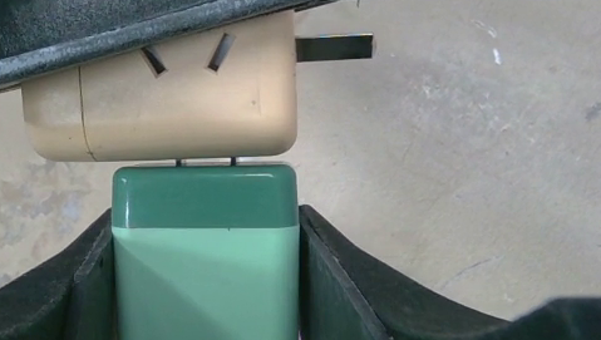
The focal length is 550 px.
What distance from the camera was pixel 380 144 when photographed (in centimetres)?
31.0

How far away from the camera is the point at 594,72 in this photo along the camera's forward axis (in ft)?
0.92

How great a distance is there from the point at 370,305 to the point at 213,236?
0.04 meters

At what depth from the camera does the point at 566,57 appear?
288mm

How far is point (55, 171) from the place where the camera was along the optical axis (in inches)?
15.67

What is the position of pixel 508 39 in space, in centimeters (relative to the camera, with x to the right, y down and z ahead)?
(10.9, -7.0, 30.2)

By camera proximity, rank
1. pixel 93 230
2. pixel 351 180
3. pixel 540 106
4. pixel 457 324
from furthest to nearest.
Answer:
pixel 351 180
pixel 540 106
pixel 93 230
pixel 457 324

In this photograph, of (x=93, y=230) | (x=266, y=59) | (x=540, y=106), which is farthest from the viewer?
(x=540, y=106)

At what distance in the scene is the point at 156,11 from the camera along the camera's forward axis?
87 mm

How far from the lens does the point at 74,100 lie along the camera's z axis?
0.10m

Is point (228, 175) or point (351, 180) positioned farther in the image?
point (351, 180)

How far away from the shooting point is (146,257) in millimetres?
110

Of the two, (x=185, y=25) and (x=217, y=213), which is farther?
(x=217, y=213)

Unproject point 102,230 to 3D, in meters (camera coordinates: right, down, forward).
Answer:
(-0.045, 0.014, 0.121)

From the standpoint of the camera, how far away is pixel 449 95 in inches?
11.98

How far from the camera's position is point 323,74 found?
33.7 cm

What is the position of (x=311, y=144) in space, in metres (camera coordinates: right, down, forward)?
(0.005, -0.015, 0.326)

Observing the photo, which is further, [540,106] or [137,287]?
[540,106]

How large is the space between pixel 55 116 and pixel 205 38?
3.3 cm

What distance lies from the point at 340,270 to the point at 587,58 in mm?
236

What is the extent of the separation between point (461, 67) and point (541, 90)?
0.135 ft

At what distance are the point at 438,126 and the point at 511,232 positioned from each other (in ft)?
0.21
